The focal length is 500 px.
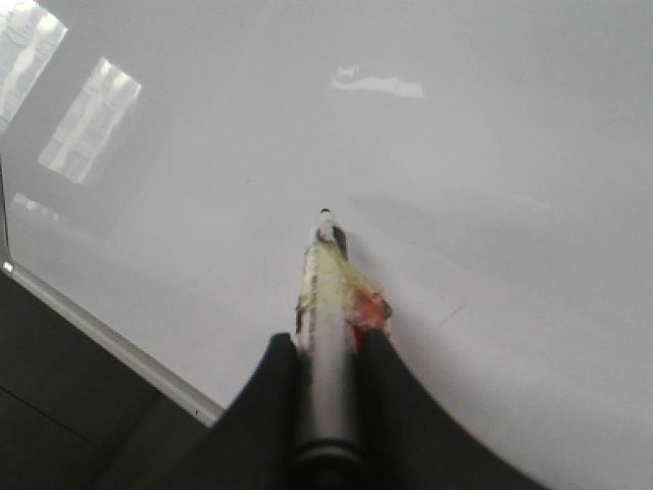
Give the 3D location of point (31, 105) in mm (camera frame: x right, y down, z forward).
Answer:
(-236, -102, 398)

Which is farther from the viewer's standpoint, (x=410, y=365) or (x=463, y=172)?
(x=410, y=365)

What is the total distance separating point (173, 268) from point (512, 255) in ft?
0.718

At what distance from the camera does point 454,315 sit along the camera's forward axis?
21.0 cm

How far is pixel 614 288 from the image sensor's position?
171 millimetres

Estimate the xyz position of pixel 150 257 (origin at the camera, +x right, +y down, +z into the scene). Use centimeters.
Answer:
(-12.2, 1.6, 34.0)

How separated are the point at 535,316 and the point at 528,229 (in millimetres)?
34

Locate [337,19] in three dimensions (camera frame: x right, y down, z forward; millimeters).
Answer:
(3, -91, 212)

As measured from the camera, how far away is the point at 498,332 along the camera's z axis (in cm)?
19.9

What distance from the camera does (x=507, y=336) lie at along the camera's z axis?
197 millimetres

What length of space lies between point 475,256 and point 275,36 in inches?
5.33

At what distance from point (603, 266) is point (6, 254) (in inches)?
20.64

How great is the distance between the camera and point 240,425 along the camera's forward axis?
0.077 m

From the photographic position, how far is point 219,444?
0.072m

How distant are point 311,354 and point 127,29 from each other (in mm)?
272

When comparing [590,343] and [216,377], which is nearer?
[590,343]

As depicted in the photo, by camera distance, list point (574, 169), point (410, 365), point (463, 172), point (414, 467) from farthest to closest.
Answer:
point (410, 365) > point (463, 172) > point (574, 169) > point (414, 467)

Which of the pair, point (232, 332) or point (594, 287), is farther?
point (232, 332)

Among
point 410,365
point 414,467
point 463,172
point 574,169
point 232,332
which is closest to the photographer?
point 414,467

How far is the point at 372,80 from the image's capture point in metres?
0.208

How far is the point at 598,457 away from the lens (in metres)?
0.186

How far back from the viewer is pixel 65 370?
1.077m

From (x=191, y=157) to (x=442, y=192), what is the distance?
15.7cm
